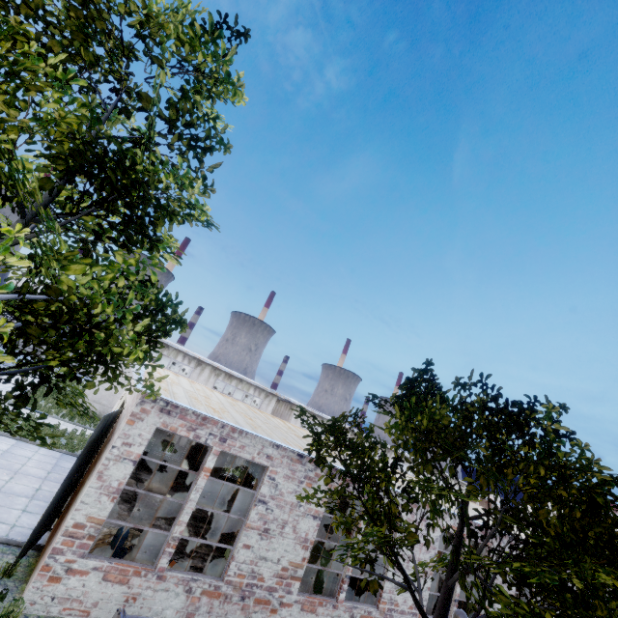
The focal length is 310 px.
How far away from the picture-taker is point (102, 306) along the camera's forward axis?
5.25 meters

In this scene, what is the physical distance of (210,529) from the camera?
14430 mm

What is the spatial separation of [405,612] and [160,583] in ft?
30.9

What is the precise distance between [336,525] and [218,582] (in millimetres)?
4448

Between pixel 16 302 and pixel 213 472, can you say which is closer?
pixel 213 472

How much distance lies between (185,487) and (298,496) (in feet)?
48.3

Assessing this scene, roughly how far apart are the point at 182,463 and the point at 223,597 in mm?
12313

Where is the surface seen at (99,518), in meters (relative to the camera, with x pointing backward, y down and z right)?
(-7.55, 5.11, -5.11)

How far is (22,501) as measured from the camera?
34.8 ft

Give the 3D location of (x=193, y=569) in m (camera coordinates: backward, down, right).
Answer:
(-10.76, 9.06, -4.02)

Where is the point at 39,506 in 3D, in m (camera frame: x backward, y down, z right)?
(-10.73, 6.85, -9.37)

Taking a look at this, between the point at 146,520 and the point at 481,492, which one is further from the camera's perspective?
the point at 146,520

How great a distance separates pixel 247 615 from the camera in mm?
8930

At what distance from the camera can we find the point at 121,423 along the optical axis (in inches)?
355

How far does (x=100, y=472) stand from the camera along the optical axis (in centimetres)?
768

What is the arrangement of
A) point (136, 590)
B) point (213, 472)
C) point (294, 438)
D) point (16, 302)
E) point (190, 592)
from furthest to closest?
point (16, 302)
point (213, 472)
point (294, 438)
point (190, 592)
point (136, 590)

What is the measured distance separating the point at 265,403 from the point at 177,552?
21.8 m

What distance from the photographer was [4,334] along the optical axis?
371 cm

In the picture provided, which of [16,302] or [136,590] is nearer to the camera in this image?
[136,590]

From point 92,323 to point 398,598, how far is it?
14260 mm

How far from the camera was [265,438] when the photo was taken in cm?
959

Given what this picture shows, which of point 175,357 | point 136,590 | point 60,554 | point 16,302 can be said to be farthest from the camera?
point 16,302

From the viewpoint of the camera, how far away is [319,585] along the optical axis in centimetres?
1076
